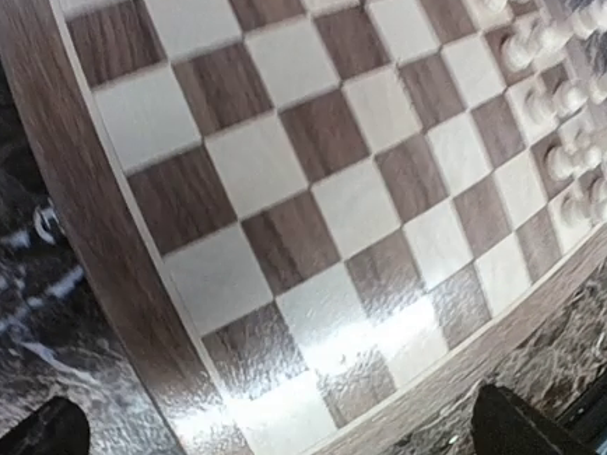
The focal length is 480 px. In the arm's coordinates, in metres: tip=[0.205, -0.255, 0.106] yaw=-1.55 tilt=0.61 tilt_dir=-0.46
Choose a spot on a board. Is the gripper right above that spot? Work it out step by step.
Board: pixel (290, 149)
Going straight down, the gripper lands at: (218, 350)
Error right in the picture ≈ 0.027 m
Error up in the picture ≈ 0.071 m
Picture right, in the arm's axes = (cos(yaw), sin(yaw)) = (cos(-1.55), sin(-1.55)) = (0.021, -1.000)
Picture up, in the arm's axes = (-sin(yaw), cos(yaw)) = (1.000, 0.021)
Move = error right × picture right + error up × picture up = 0.027 × (0.021, -1.000) + 0.071 × (1.000, 0.021) = (0.072, -0.026) m
Target = tip + move = (0.205, -0.255) + (0.072, -0.026) = (0.277, -0.281) m
Distance to move = √(0.072² + (-0.026)²) = 0.077 m
Lined up (within 0.02 m)? 0.077 ≥ 0.02, so no
